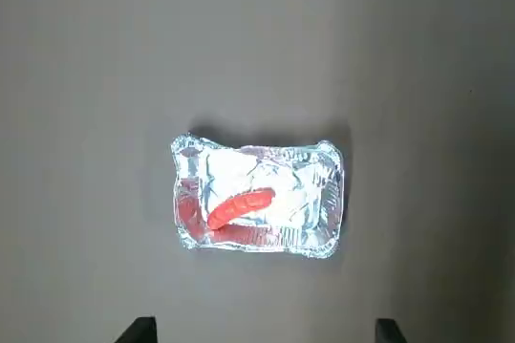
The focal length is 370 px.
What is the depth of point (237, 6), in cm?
48.0
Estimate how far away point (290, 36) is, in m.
0.49
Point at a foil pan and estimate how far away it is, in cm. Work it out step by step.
Position in the image: (300, 223)
Edges: (173, 192), (343, 200)
Apparent size = sqrt((343 - 173)**2 + (200 - 192)**2) = 170 px
Actual size ~ 23.1 cm
Depth = focal length * actual size / apparent size = 370 * 23.1 / 170 = 50.3 cm
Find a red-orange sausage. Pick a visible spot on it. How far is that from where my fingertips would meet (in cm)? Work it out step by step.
Where the fingertips would meet: at (268, 324), depth ~ 15.6 cm
Red-orange sausage: at (253, 201), depth ~ 51.7 cm
Ahead = object depth - fingertip depth = 51.7 - 15.6 = 36.1 cm
Right of the fingertips ~ -4.0 cm
Down from the fingertips ~ -5.5 cm
Straight-line distance = sqrt(ahead**2 + right**2 + down**2) = sqrt(36.1**2 + (-4.0)**2 + (-5.5)**2) = 36.7 cm
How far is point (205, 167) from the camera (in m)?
0.51
